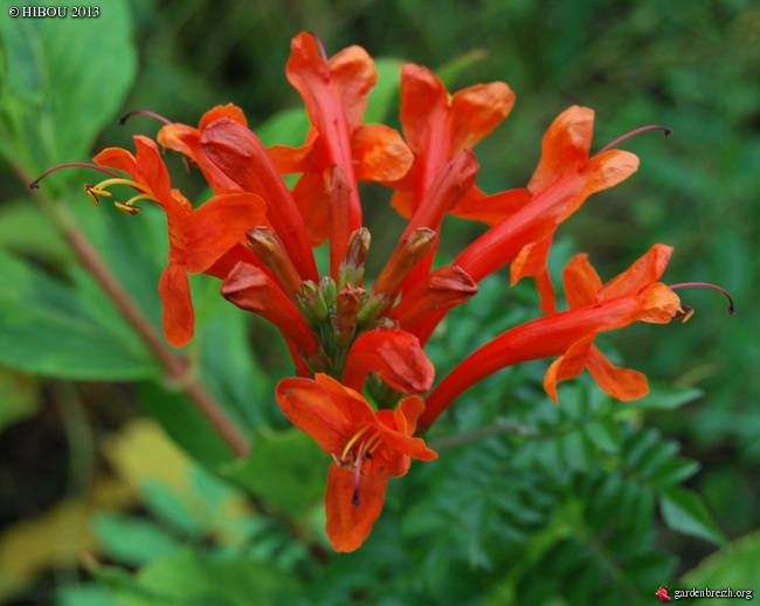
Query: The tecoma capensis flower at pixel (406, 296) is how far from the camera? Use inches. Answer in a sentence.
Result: The z-distance from the camera to the tecoma capensis flower at pixel (406, 296) is 7.5 in.
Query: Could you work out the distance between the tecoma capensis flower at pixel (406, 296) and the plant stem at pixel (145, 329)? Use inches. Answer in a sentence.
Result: The 3D distance between the tecoma capensis flower at pixel (406, 296) and the plant stem at pixel (145, 329) comes to 3.3 in.
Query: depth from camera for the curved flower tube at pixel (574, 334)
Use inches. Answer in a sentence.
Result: In this image, the depth of the curved flower tube at pixel (574, 334) is roughly 7.4 in.
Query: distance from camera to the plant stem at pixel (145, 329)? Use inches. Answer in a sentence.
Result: From the viewpoint of this photo, the plant stem at pixel (145, 329) is 10.1 in away.
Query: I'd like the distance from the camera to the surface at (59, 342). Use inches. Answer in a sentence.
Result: In camera coordinates, the surface at (59, 342) has a depth of 10.2 in.
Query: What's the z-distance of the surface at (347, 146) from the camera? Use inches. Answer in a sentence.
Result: Relative to the camera, the surface at (347, 146) sits at a depth of 7.8 in.
